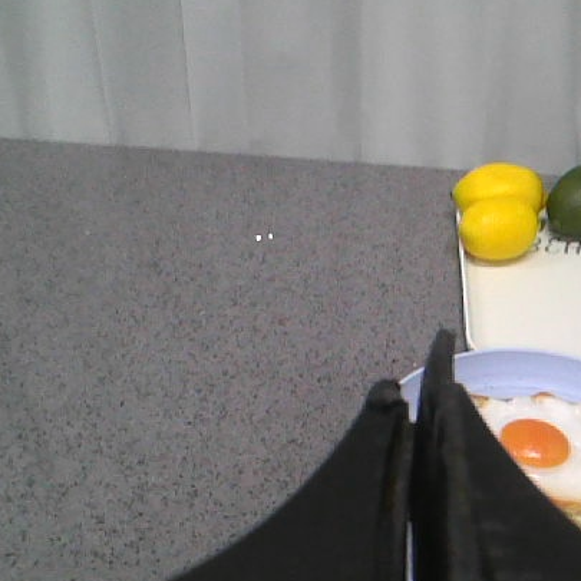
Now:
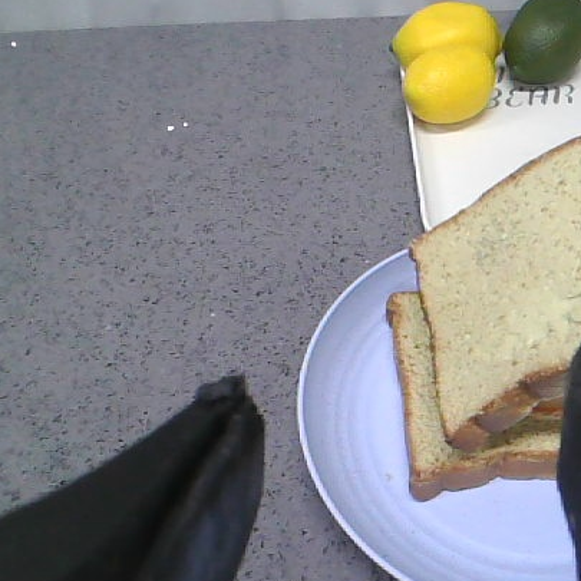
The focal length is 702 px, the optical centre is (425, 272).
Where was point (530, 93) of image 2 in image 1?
[566, 244]
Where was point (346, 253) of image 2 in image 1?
[397, 355]
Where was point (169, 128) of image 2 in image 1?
[257, 237]
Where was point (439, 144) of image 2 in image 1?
[485, 276]
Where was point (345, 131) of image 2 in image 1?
[404, 256]
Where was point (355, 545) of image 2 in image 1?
out of view
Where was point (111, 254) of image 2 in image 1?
[199, 333]
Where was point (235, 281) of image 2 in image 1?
[301, 368]
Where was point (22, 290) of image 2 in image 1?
[122, 353]
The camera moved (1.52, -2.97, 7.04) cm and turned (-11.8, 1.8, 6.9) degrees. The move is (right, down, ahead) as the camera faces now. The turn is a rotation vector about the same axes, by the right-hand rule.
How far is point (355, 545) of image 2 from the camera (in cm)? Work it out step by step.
In image 1: out of view, so can't triangulate
Depth by eye: about 32.0 cm
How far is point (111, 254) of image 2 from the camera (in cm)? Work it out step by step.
In image 1: (199, 333)
Lens distortion: small
Without the rotation = (199, 333) rotated by (11.8, -1.8, -6.9) degrees = (175, 217)
Parallax in x = 175 - 111 = 64 px
Pixels from centre = 175 - 425 = -250 px
Depth = (focal length * move right - pixels from centre * move ahead) / parallax = (702 * 1.52 - (-250) * 7.04) / 64 = (1067.04 - (-1760)) / 64 = 2827.04 / 64 = 44.2 cm
